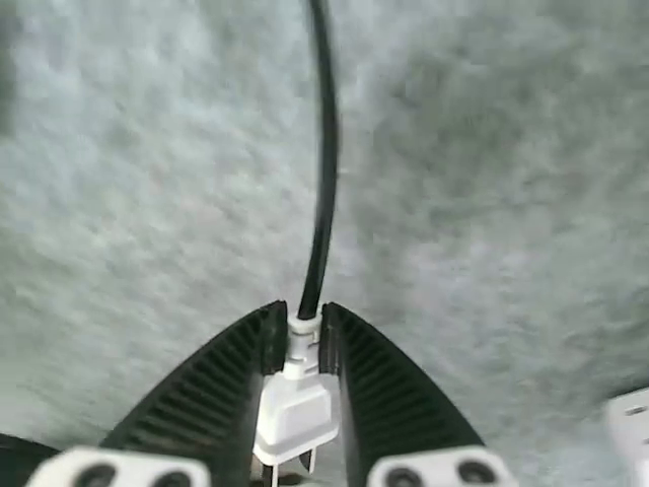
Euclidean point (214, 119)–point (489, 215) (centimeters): 9.1
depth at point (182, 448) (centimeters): 8.0
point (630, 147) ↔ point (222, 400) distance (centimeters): 13.0
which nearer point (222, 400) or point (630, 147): point (222, 400)
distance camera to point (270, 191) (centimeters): 14.9
